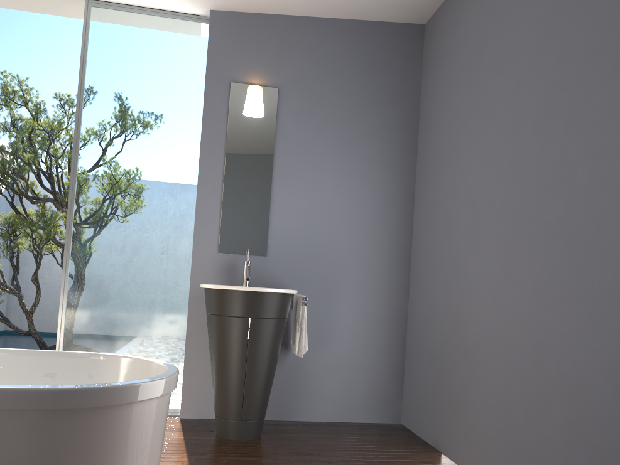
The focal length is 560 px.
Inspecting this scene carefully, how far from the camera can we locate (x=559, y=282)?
8.09 ft

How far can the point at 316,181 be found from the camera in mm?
4255

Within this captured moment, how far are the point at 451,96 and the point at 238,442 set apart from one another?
8.83 feet

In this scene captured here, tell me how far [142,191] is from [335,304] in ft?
5.45

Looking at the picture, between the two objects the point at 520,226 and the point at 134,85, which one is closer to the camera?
the point at 520,226

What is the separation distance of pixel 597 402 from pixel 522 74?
1.70 m

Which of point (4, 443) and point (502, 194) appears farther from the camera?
point (502, 194)

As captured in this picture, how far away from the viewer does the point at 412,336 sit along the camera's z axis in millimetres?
4146

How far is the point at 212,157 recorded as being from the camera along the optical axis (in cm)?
413

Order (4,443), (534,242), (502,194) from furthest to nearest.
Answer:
(502,194)
(534,242)
(4,443)

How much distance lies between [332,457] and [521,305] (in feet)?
4.62

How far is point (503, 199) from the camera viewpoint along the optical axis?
119 inches

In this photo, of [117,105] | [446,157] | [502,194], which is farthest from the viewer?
[117,105]

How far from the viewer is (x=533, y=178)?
2.76m

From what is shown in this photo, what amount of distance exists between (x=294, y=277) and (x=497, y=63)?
1985 millimetres

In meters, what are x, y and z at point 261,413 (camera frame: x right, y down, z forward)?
(-0.31, 1.16, 3.50)

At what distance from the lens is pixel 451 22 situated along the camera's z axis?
157 inches

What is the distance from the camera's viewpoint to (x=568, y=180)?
2.48 metres

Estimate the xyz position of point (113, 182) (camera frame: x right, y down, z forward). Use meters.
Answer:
(-1.44, -0.36, 4.10)

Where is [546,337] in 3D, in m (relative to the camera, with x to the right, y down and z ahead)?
(1.08, 0.48, 2.51)

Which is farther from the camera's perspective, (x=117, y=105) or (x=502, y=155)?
(x=117, y=105)

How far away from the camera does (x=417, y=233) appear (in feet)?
13.9

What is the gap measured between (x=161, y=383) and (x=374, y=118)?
10.0 feet
